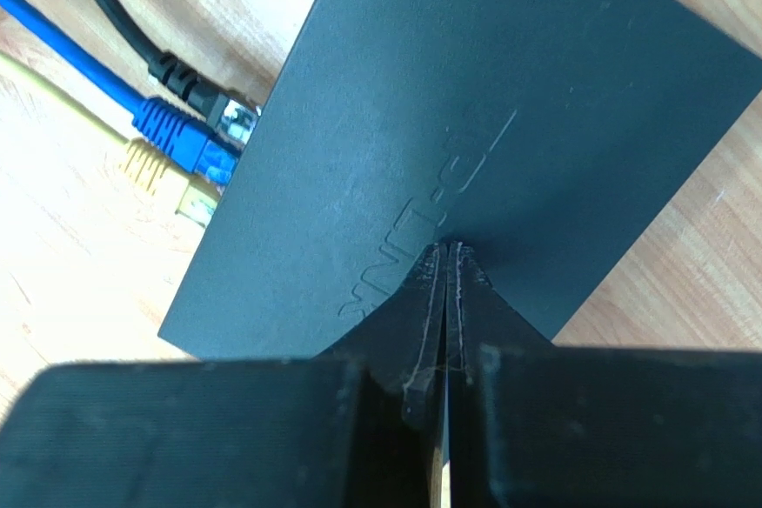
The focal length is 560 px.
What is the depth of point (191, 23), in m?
0.177
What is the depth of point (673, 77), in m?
0.129
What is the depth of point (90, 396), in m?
0.033
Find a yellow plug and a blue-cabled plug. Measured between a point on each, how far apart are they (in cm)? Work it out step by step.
Yellow plug: at (184, 193), depth ≈ 16.5 cm
Blue-cabled plug: at (199, 150), depth ≈ 15.9 cm
Difference across the image ≈ 1.4 cm
Depth difference = 16.5 - 15.9 = 0.6 cm
Total distance = sqrt(difference across the image^2 + depth difference^2) = sqrt(1.4^2 + 0.6^2) = 1.5 cm
